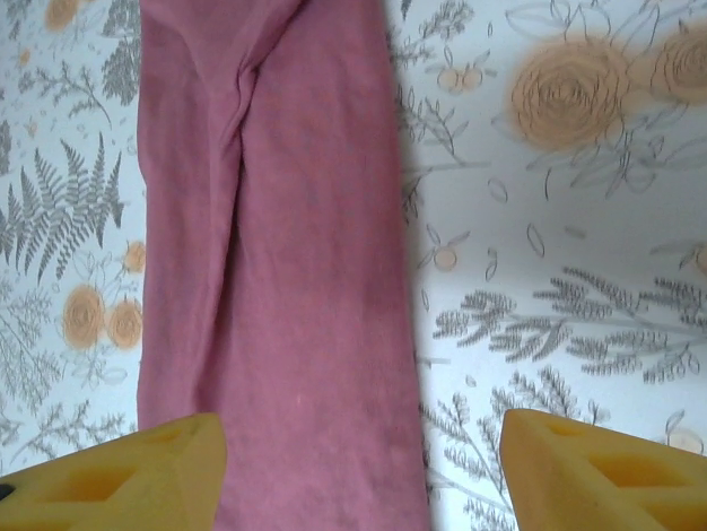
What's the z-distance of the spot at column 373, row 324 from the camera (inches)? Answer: 7.0in
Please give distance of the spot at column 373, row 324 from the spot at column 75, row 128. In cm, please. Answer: 26.5cm
